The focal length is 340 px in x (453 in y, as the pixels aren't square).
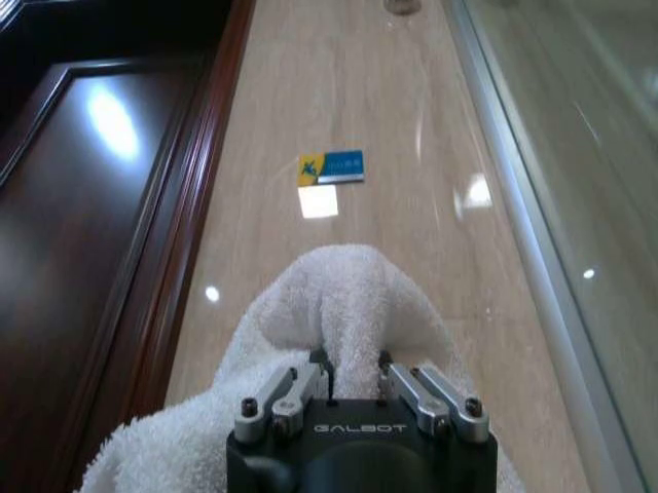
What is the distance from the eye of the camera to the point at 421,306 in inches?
8.58

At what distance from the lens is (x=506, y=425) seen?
0.349m

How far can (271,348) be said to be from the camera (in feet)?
0.738

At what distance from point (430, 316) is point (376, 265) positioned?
4.3 centimetres

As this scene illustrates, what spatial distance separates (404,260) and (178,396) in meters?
0.311

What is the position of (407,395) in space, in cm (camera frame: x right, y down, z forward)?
(3.3, 4.8, 14.7)

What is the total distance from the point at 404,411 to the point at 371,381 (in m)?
0.042

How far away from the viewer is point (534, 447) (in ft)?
1.098

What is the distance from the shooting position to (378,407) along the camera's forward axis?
0.466 ft

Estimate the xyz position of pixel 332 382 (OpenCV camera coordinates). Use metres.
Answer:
(0.000, 0.056, 0.189)

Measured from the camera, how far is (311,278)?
229 mm

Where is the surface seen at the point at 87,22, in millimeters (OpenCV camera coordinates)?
(-717, -506, 973)

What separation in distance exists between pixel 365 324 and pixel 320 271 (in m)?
0.047

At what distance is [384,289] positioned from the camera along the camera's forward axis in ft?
0.694

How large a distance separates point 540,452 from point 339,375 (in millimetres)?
272

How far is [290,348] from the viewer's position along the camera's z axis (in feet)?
0.736

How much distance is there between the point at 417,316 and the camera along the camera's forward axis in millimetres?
216
